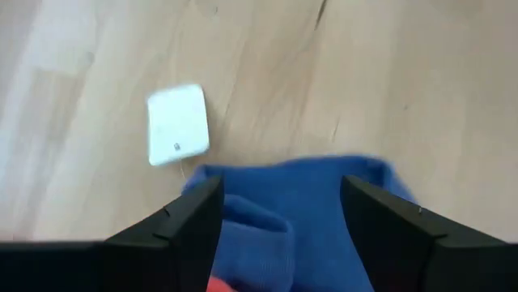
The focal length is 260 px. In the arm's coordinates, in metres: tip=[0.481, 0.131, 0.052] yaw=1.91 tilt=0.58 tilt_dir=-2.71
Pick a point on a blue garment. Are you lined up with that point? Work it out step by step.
Blue garment: pixel (299, 227)
Where the gripper would land: (281, 195)
Offset right in the picture ≈ 0.010 m
Offset up in the picture ≈ -0.019 m
Picture right, in the arm's axes = (cos(yaw), sin(yaw)) = (cos(1.91), sin(1.91)) = (-0.333, 0.943)
Picture up, in the arm's axes = (-sin(yaw), cos(yaw)) = (-0.943, -0.333)
Move = offset right · picture right + offset up · picture up = 0.010 · (-0.333, 0.943) + (-0.019) · (-0.943, -0.333) = (0.015, 0.016) m
Goal = tip + move = (0.481, 0.131) + (0.015, 0.016) = (0.496, 0.147) m
Distance to move = √(0.015² + 0.016²) = 0.022 m
Lined up (within 0.02 m)? 0.022 ≥ 0.02, so no
